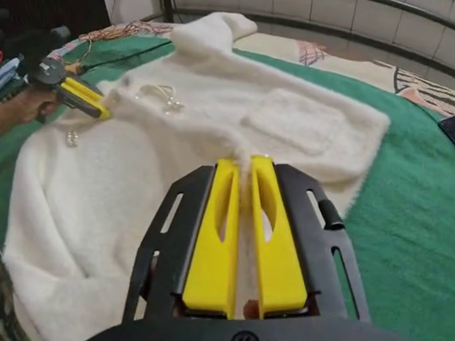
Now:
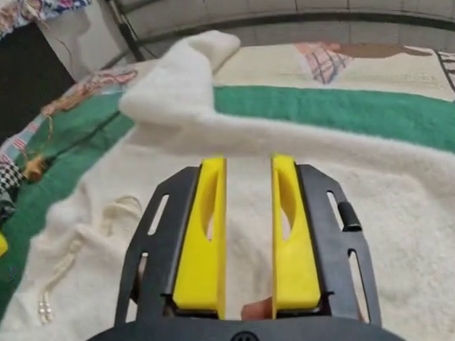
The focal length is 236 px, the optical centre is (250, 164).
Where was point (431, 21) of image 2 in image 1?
[416, 56]
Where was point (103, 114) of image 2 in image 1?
[140, 46]
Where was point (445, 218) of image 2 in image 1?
[349, 130]
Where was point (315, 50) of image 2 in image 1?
[307, 46]
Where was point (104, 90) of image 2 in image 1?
[141, 34]
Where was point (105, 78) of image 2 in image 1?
[145, 26]
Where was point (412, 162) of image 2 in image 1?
[337, 101]
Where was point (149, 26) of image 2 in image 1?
[186, 0]
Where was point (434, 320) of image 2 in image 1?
[328, 171]
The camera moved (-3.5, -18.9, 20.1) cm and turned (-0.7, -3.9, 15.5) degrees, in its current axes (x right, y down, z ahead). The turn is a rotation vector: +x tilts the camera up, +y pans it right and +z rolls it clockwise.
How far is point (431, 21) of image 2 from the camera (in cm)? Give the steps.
Same point in image 1: (416, 56)
Lens distortion: too large to triangulate
Depth ≈ 76.3 cm
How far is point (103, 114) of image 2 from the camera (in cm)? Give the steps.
Same point in image 1: (140, 46)
Lens distortion: too large to triangulate
Depth ≈ 60.7 cm
